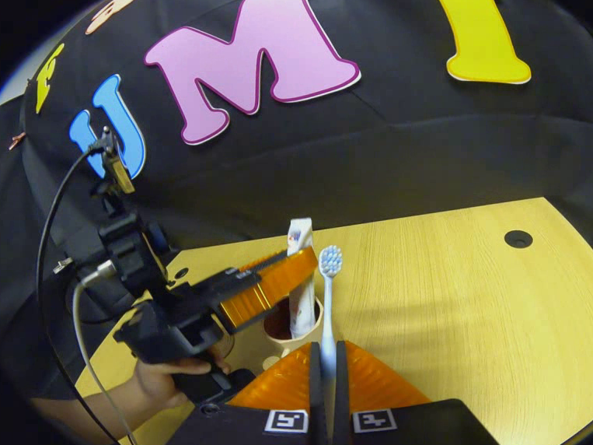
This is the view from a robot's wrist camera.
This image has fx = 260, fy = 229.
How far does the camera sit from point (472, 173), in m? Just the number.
0.395
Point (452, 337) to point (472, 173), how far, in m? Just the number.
0.359
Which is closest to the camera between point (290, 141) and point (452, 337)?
point (452, 337)
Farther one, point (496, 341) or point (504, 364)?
point (496, 341)
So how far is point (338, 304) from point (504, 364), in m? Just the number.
0.261
